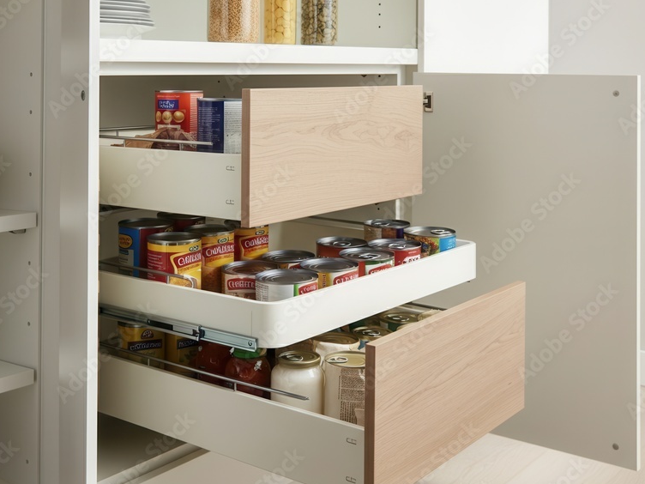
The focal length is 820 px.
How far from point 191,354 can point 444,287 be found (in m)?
0.46

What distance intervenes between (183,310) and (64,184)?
24cm

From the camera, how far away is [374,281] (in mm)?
1299

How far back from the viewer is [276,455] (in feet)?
3.70

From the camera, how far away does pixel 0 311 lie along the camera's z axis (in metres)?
1.25

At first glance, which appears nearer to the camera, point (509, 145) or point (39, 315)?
point (39, 315)

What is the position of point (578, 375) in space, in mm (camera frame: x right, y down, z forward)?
(494, 257, 1575)

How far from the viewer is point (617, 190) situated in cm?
147

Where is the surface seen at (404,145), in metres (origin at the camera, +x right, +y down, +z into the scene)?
(0.15, -0.17, 1.45)

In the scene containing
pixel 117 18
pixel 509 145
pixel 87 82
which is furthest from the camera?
pixel 509 145

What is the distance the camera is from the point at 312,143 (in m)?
1.22

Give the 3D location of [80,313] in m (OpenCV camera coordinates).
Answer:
(-0.34, 0.10, 1.14)

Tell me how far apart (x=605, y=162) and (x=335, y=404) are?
0.68 metres

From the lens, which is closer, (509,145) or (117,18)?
(117,18)

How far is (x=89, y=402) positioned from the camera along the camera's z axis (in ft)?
3.77

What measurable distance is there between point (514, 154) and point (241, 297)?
660mm

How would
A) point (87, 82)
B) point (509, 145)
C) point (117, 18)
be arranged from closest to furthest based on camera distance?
point (87, 82) < point (117, 18) < point (509, 145)

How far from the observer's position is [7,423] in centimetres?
127

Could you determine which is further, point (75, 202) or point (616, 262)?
point (616, 262)

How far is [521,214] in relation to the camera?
5.24 ft

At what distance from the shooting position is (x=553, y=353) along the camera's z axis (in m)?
1.60

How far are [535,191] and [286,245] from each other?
2.24 ft

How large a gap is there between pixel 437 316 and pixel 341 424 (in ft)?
0.70
